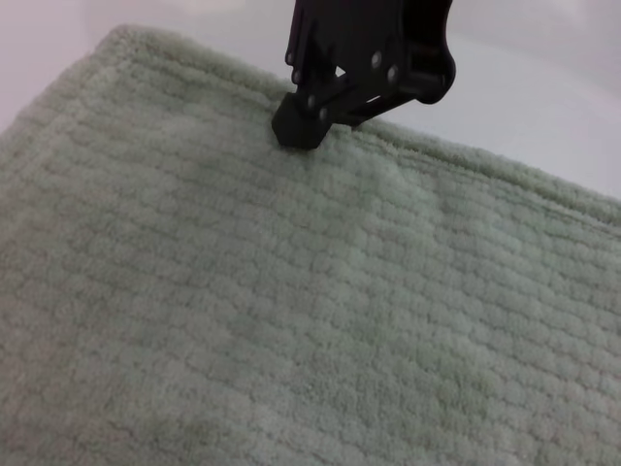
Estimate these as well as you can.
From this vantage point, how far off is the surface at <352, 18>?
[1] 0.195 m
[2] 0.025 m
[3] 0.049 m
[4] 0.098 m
1
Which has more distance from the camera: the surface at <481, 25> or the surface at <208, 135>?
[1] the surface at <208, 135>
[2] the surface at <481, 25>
2
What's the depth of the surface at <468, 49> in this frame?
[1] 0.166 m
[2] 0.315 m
2
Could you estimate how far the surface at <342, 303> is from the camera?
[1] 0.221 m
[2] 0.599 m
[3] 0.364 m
1
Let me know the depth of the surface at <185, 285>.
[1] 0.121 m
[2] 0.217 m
2
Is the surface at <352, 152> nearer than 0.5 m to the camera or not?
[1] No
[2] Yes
2
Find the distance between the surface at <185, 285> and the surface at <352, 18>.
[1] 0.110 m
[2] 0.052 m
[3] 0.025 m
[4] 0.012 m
1
